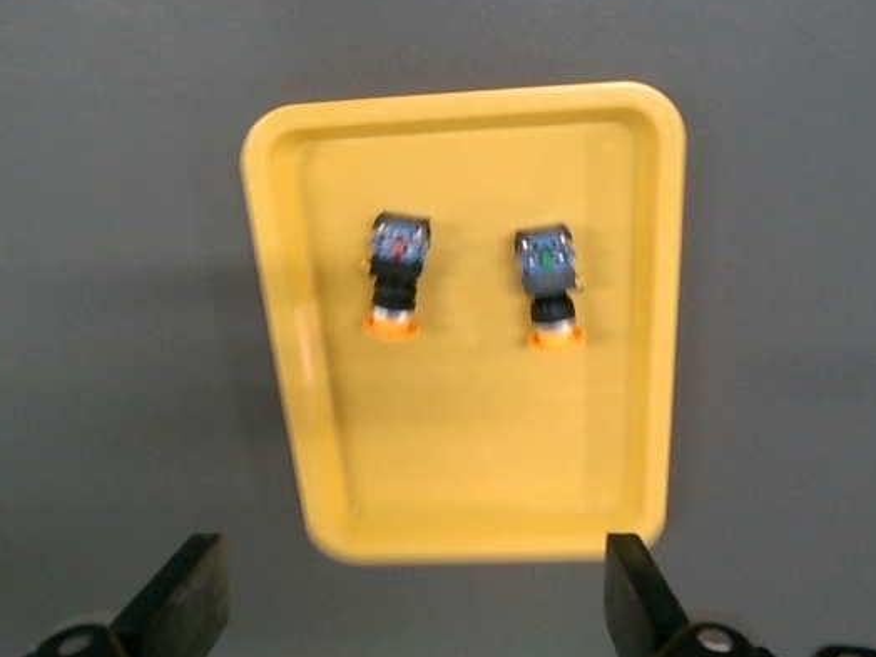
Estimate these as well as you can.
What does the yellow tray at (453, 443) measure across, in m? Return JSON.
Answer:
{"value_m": 0.269}
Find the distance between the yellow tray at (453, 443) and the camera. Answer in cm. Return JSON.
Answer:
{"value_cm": 49.0}
